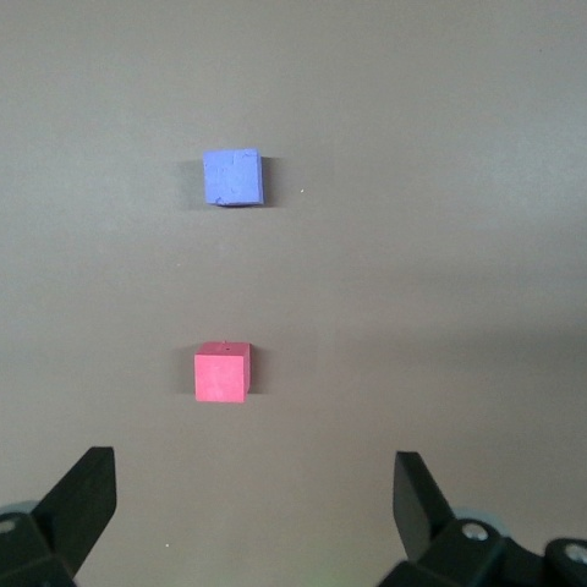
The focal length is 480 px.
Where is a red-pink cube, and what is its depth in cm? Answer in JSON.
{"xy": [223, 366], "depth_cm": 57.2}
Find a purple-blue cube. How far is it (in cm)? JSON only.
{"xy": [234, 171], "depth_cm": 53.5}
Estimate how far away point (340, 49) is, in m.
0.562
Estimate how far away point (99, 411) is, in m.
0.648
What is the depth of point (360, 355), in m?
0.618
